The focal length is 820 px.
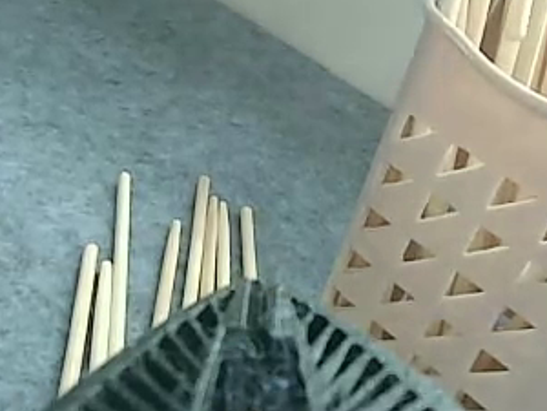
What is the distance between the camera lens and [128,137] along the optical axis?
409 millimetres

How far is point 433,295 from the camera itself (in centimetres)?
22.6

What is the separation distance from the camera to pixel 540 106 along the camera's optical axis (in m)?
0.19

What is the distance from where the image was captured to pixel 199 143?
42.4 cm

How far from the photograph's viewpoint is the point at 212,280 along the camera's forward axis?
1.099 feet

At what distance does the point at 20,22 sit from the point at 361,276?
1.027 ft

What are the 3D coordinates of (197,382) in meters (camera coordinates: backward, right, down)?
(-0.106, -0.009, 0.022)

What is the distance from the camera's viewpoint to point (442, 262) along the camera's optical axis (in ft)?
0.72

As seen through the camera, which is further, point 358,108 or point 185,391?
point 358,108

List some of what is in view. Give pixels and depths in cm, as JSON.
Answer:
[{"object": "basket", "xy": [516, 256], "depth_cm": 20.5}]

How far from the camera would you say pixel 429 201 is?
21.8 cm

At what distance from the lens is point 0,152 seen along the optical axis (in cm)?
36.8

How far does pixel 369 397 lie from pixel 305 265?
0.872 feet

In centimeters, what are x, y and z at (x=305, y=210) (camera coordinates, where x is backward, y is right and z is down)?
(-40.3, 1.6, 0.3)

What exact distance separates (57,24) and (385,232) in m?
0.32

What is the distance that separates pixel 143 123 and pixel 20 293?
14.2 centimetres

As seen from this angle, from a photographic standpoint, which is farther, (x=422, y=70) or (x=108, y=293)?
(x=108, y=293)
